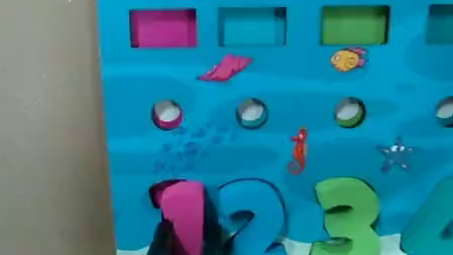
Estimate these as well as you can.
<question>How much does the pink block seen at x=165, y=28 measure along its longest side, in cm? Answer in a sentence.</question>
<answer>Based on the photo, the length of the pink block seen at x=165, y=28 is estimated at 2.4 centimetres.</answer>
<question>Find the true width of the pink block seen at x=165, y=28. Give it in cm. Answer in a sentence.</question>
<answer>The width across the pink block seen at x=165, y=28 works out to 1.3 centimetres.</answer>
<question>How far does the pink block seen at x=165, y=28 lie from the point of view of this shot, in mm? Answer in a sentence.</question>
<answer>From the viewpoint of this photo, the pink block seen at x=165, y=28 is 143 millimetres away.</answer>
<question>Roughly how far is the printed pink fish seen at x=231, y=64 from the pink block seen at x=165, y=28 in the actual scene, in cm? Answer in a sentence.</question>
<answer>The direct distance between the printed pink fish seen at x=231, y=64 and the pink block seen at x=165, y=28 works out to 2.7 centimetres.</answer>
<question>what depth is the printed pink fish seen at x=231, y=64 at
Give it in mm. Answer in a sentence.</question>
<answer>Relative to the camera, the printed pink fish seen at x=231, y=64 sits at a depth of 143 millimetres.</answer>
